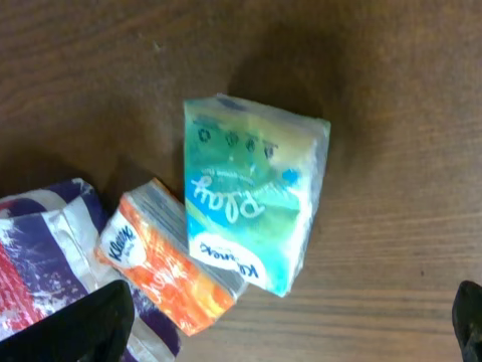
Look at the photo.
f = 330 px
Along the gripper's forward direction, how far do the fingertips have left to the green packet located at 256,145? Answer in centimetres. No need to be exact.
3 cm.

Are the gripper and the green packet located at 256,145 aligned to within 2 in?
Yes.

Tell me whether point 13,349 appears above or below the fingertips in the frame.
Below.

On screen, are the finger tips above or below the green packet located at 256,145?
Below.

